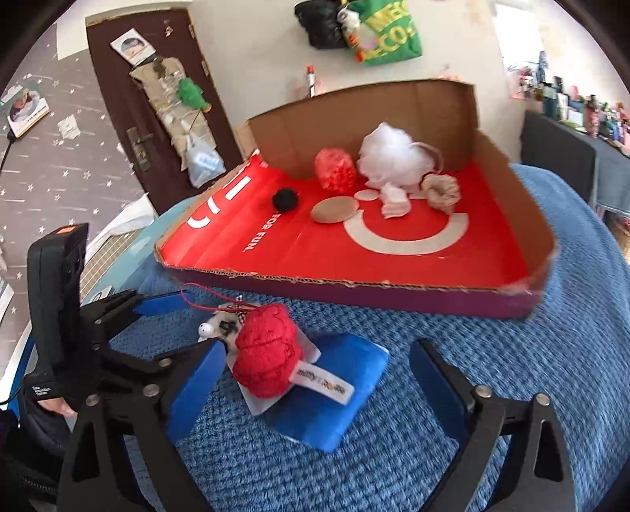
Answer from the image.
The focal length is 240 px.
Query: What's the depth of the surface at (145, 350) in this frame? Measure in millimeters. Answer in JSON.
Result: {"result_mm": 205}
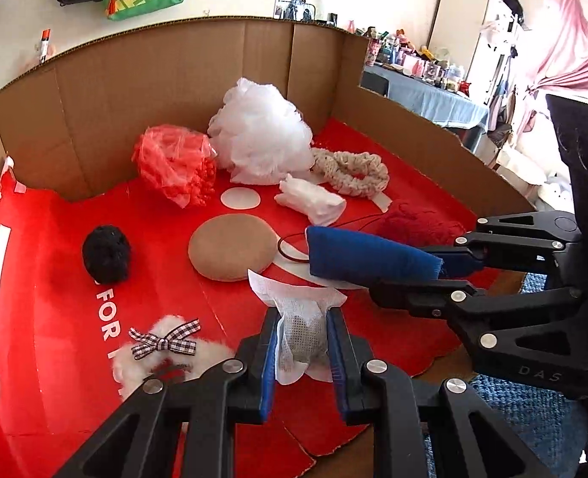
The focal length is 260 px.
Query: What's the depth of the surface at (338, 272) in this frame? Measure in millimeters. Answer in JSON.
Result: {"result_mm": 146}
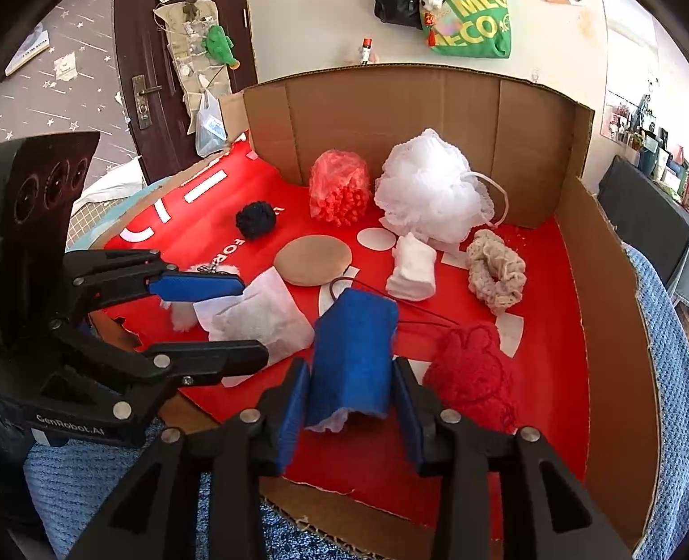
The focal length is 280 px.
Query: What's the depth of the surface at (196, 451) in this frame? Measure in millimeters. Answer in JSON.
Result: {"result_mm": 59}
